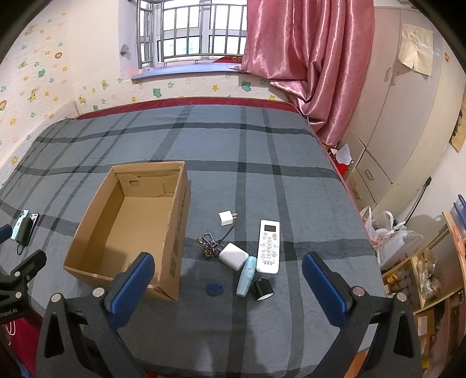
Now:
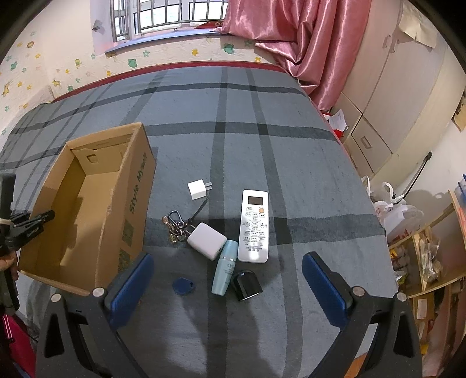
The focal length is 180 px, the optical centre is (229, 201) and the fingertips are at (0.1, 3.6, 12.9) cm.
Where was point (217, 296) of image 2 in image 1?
[240, 296]
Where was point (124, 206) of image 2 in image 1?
[175, 226]
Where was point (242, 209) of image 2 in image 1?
[260, 234]
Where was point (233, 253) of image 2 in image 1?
[253, 265]
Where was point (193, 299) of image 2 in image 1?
[221, 298]
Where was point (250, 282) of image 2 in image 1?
[265, 286]
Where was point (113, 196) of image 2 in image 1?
[170, 219]
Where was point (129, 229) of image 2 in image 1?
[176, 243]
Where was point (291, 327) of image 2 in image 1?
[295, 321]
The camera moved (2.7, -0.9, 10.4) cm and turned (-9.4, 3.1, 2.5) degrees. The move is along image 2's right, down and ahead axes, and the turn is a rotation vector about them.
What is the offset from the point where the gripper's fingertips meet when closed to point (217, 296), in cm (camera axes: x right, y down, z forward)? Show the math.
In image 1: (240, 296)
Lens distortion: too large to triangulate
Depth ≈ 23.8 cm
Right of the camera ≈ -1.8 cm
Down from the camera ≈ 13.9 cm
Offset = (right, down, depth) − fingertips = (-1.8, 13.9, 23.8) − (0.1, 3.6, 12.9) = (-1.9, 10.3, 10.9) cm
Between the fingers? no
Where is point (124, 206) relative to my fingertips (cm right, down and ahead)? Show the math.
In image 1: (175, 226)
Lens distortion: too large to triangulate
Depth ≈ 22.0 cm
Right of the camera ≈ -14.8 cm
Down from the camera ≈ 0.6 cm
Offset = (right, down, depth) − fingertips = (-14.8, 0.6, 22.0) − (0.1, 3.6, 12.9) = (-14.9, -3.0, 9.1) cm
Between the fingers? no
